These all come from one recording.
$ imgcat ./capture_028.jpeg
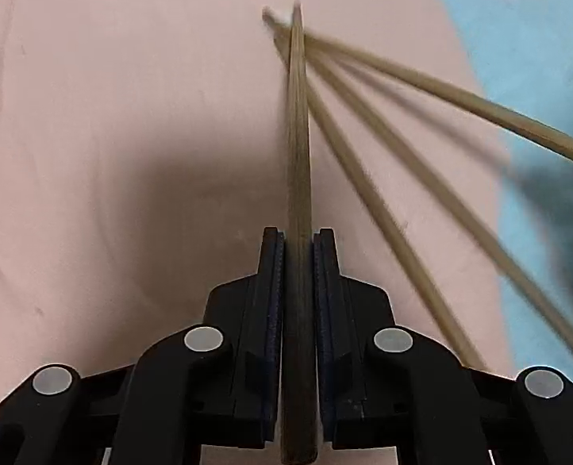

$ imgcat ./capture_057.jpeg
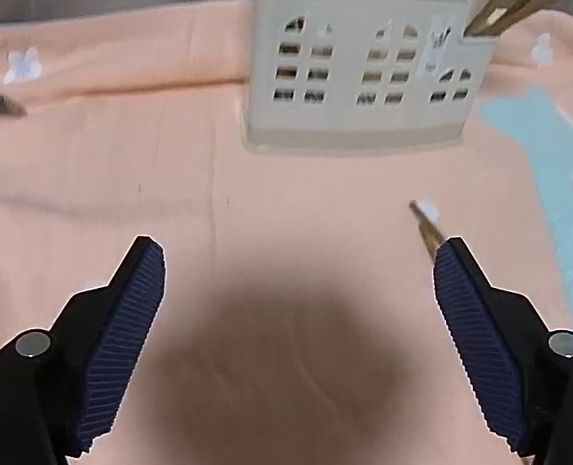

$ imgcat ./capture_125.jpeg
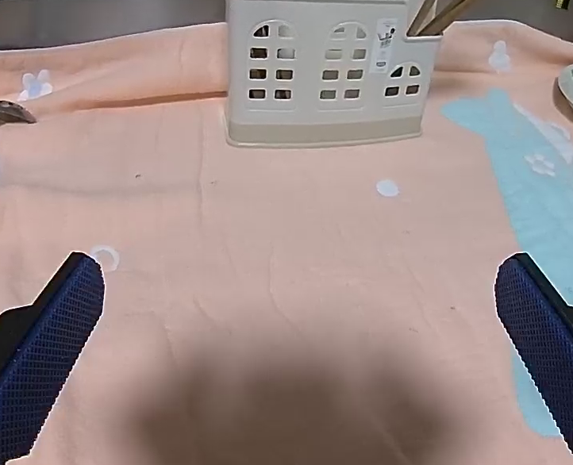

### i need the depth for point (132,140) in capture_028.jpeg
Approximately 20.3 cm.

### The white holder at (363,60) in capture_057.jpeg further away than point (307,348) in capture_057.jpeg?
Yes.

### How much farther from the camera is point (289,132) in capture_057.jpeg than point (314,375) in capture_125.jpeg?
8.9 cm.

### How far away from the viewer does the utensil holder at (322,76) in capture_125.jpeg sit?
Approximately 39.7 cm.

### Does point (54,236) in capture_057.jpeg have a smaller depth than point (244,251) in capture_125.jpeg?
Yes.

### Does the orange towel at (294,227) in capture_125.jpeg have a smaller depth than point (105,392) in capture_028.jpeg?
No.

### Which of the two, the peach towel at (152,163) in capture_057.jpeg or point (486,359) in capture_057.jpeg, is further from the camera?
The peach towel at (152,163) in capture_057.jpeg.

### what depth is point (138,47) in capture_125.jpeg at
Approximately 45.6 cm.

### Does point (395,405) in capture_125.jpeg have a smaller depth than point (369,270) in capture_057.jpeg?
Yes.

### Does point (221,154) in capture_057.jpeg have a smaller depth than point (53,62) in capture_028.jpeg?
No.

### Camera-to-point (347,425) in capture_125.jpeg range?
Approximately 25.4 cm.

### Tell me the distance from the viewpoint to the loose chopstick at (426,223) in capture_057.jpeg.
Approximately 34.5 cm.

